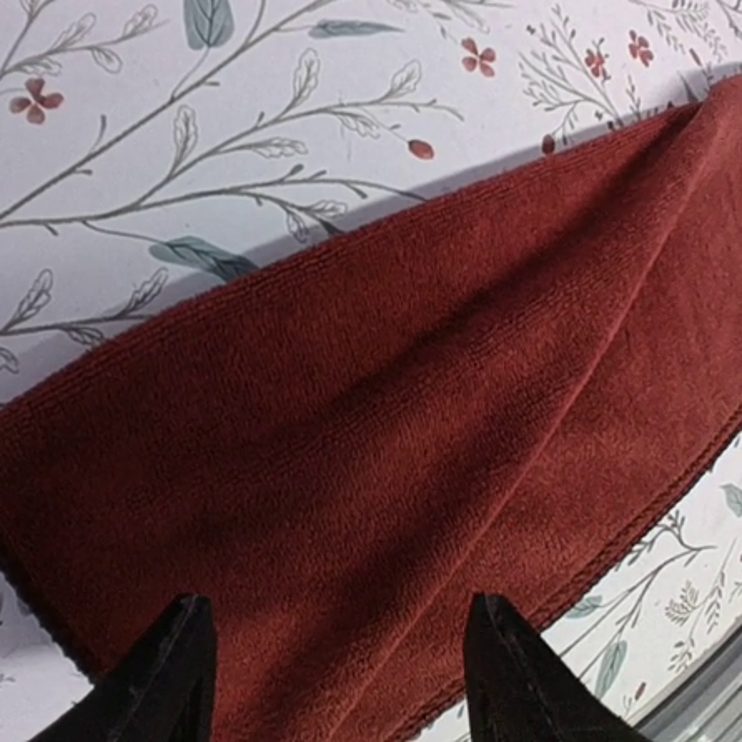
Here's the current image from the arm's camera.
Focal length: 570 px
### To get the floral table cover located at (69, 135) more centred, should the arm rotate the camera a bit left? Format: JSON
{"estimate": "yes"}

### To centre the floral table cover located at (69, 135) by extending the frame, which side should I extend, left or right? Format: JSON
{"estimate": "left"}

